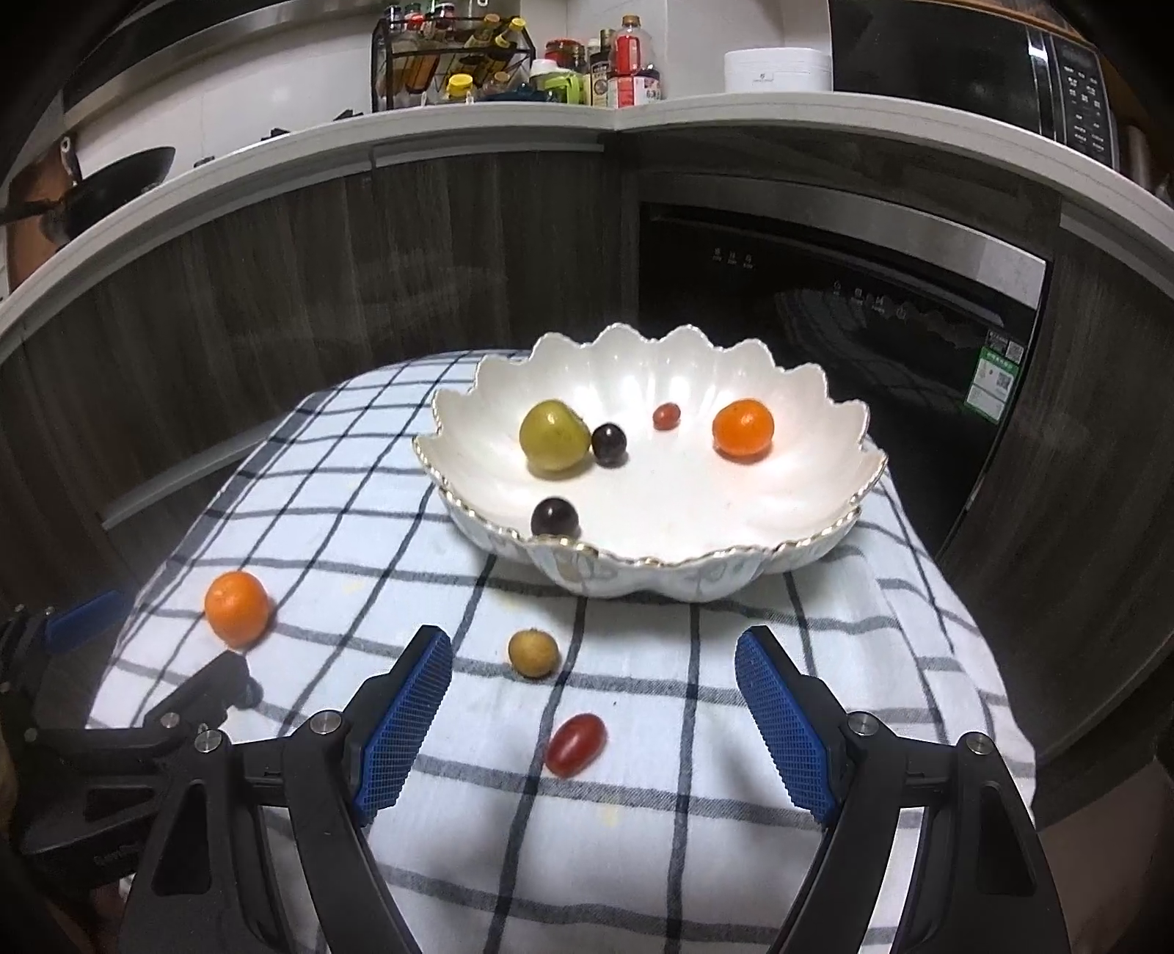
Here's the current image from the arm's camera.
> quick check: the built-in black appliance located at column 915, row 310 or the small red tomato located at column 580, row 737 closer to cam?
the small red tomato
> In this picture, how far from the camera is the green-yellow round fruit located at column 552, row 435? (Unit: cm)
roughly 29 cm
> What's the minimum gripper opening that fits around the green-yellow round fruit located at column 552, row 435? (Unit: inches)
roughly 2 in
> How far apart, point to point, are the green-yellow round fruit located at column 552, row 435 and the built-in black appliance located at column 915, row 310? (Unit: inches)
roughly 16 in
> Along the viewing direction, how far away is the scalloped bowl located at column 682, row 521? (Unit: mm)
roughly 273 mm
